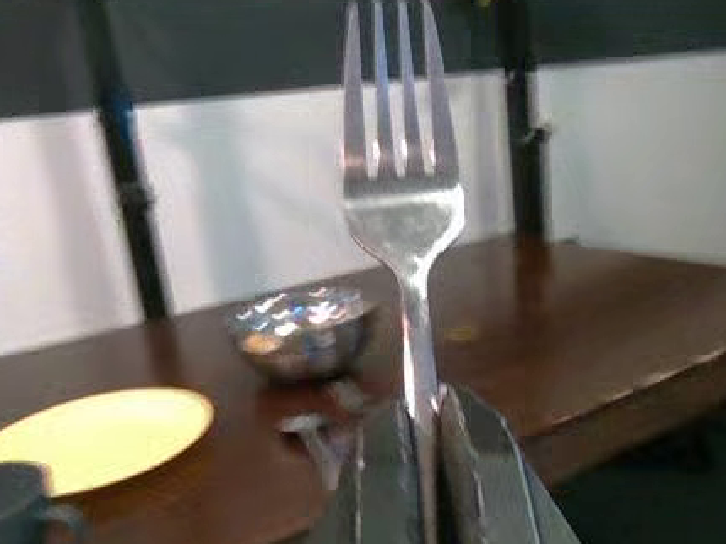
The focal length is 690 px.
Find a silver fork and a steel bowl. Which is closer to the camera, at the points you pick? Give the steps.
Silver fork: pixel (406, 213), depth ≈ 13.2 cm
Steel bowl: pixel (304, 335), depth ≈ 64.3 cm
Comparison: 13.2 < 64.3
Closer: silver fork
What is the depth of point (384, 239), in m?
0.130
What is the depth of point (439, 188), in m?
0.135
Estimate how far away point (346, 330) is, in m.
0.642
